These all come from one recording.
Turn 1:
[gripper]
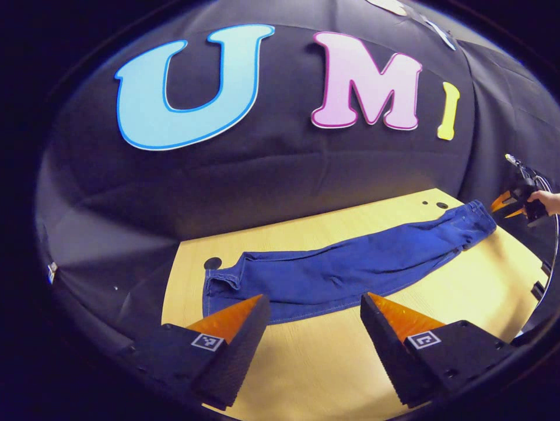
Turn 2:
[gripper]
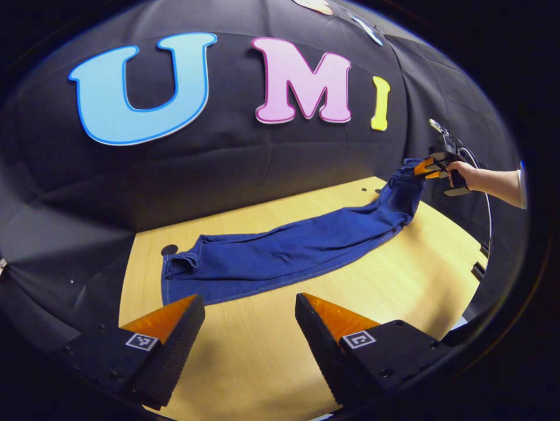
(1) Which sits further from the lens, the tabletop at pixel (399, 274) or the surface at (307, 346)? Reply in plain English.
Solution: the tabletop at pixel (399, 274)
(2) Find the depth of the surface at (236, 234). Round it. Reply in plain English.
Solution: 51 centimetres, roughly.
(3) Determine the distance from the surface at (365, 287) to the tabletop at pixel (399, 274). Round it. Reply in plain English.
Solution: About 11 centimetres, straight-line.
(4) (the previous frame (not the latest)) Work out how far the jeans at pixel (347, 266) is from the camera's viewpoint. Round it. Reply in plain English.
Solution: Close to 38 centimetres.
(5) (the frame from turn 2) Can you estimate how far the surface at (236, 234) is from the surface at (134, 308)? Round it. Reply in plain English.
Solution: That's roughly 35 centimetres.
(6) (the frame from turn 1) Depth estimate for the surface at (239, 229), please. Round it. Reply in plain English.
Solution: 55 centimetres.
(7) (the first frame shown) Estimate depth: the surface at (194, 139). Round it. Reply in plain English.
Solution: 32 centimetres.
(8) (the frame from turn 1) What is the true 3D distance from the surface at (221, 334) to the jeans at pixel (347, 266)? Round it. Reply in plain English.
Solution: Best guess: 35 centimetres.
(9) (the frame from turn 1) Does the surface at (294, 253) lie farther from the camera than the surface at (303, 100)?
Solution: yes
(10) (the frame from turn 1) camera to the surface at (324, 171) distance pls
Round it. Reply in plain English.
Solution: Roughly 46 centimetres.
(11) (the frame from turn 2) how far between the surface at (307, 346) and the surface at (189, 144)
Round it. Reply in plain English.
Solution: About 52 centimetres apart.
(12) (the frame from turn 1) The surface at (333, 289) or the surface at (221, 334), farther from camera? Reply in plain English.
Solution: The surface at (333, 289) is further away.
